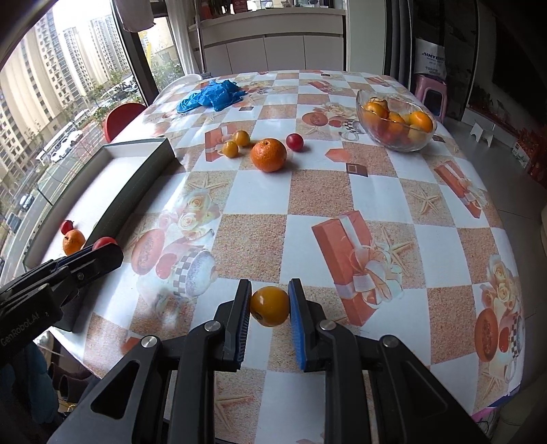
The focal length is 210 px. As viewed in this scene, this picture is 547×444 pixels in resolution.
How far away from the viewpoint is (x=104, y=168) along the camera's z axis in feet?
1.022

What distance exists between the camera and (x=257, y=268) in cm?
16.9

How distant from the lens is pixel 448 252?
0.489 feet

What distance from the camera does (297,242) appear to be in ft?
0.582

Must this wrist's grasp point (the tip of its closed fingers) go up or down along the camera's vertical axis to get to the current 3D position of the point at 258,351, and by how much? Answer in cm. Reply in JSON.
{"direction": "down", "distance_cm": 4.7}

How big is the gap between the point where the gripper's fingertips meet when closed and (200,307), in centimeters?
6.6

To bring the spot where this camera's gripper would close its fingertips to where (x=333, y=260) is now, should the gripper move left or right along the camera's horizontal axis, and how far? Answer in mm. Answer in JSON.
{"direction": "right", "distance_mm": 52}

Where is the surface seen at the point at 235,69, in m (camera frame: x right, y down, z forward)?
(-0.258, -1.294, 1.269)

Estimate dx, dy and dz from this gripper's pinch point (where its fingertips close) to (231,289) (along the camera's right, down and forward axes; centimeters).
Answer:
(-3.0, 0.8, 3.2)

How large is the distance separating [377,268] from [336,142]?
7.11 inches

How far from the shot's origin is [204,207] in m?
0.215

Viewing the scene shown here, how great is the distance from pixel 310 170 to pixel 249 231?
101 millimetres

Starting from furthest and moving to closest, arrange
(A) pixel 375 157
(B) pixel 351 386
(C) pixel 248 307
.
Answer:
(A) pixel 375 157, (C) pixel 248 307, (B) pixel 351 386

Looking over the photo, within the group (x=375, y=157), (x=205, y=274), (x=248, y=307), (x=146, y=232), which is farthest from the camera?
(x=375, y=157)

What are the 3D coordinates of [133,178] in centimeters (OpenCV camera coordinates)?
(-16.7, -6.8, 21.6)

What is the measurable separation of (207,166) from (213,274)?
0.151 m

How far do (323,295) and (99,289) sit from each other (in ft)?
0.754

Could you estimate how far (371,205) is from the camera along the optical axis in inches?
7.50

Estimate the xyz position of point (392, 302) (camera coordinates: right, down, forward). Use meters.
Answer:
(0.098, 0.054, 0.138)

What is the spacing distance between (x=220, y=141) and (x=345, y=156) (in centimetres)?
17.8

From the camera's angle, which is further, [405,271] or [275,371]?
[405,271]

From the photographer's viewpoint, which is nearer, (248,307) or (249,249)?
(248,307)

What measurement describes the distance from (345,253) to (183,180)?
0.207m

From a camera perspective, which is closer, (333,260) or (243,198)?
(333,260)

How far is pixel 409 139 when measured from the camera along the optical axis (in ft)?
0.660

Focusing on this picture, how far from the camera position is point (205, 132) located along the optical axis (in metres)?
0.309

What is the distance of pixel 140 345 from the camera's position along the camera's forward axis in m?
0.061
